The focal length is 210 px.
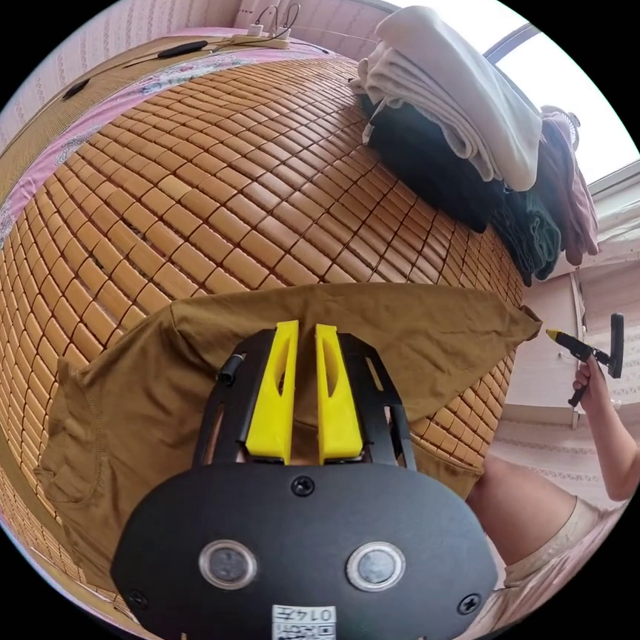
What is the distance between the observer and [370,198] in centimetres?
30.3

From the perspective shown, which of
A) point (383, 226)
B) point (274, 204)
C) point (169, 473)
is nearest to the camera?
point (169, 473)

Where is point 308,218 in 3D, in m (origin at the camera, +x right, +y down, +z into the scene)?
(-0.015, -0.134, 0.257)

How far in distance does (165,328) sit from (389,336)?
25.6cm

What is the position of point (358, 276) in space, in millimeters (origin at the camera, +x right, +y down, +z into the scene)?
(51, -56, 269)

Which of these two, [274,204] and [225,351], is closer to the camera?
[225,351]

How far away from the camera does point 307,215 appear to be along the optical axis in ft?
0.847

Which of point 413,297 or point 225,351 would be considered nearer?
point 225,351

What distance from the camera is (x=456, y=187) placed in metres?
0.312

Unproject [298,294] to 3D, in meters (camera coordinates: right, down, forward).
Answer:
(-0.024, -0.029, 0.231)

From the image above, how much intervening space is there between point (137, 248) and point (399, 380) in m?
0.365

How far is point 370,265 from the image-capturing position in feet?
0.917

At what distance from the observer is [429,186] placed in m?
0.328

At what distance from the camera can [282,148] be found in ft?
0.864

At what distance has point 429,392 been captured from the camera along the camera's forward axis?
0.277 metres

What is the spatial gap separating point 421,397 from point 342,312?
0.565ft

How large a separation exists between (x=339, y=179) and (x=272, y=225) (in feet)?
0.483

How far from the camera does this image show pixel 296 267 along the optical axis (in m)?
0.241

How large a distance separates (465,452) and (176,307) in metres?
0.518

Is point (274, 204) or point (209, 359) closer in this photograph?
point (209, 359)

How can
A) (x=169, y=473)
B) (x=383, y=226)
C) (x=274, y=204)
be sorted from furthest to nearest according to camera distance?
(x=383, y=226) > (x=274, y=204) > (x=169, y=473)

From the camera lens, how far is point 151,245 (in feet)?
0.606

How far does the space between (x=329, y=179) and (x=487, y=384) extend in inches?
19.30
